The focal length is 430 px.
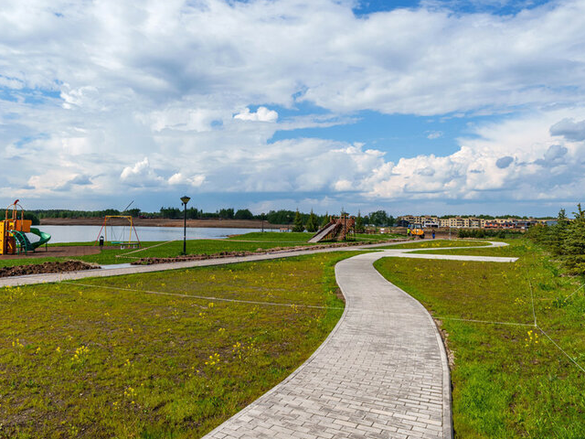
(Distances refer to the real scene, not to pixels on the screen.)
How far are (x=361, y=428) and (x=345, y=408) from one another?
494 mm

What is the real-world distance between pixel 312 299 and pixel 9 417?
8536mm

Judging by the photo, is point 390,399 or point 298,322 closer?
point 390,399

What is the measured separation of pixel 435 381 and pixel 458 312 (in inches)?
204

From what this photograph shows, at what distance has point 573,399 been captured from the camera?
5.65 meters

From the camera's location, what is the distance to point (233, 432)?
14.0ft

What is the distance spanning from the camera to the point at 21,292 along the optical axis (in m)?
11.2

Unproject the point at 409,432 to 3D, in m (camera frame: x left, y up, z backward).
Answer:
(-1.18, -2.21, -4.59)

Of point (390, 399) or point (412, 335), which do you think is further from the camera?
point (412, 335)

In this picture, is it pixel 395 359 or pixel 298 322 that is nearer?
pixel 395 359

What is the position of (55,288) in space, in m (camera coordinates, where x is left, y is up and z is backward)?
(7.23, -2.11, -12.15)

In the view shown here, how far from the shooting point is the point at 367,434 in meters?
4.45

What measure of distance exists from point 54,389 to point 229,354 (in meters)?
2.70

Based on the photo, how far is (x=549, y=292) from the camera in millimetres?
13256

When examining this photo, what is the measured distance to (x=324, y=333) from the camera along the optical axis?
8478mm

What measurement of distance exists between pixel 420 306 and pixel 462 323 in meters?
1.62

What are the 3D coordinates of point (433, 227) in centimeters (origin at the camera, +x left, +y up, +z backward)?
(-2283, -152, -7577)

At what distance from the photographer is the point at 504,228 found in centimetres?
7384

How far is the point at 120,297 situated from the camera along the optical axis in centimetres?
1115

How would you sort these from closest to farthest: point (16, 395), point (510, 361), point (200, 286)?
point (16, 395), point (510, 361), point (200, 286)

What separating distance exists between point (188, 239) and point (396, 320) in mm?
36140

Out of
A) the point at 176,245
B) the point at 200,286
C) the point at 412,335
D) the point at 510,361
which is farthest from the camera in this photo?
the point at 176,245

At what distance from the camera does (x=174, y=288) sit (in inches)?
514
